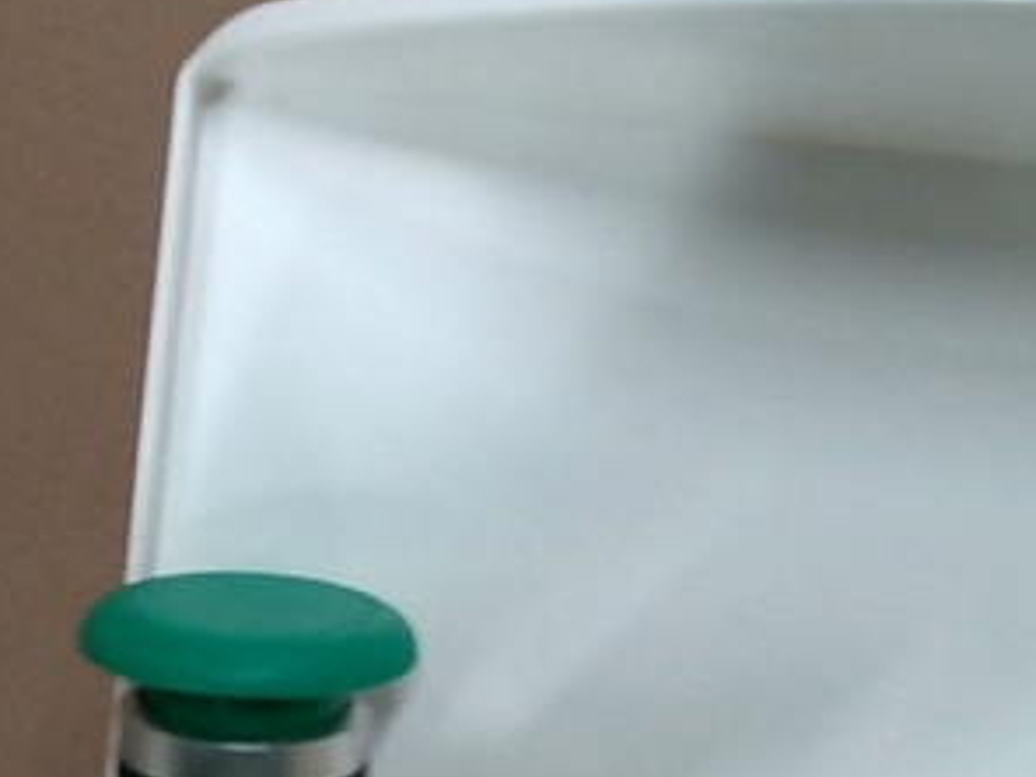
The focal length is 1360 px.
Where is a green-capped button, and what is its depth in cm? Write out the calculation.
Position in the image: (253, 652)
Opposite edges: (89, 654), (414, 654)
Size in the image = 414 - 89 = 325 px
Real size ≈ 3.6 cm
Depth = focal length × real size / size in the image = 1360 × 3.6 / 325 = 15.1 cm
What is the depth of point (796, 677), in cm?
20.5
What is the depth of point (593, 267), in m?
0.20
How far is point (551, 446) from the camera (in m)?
0.20
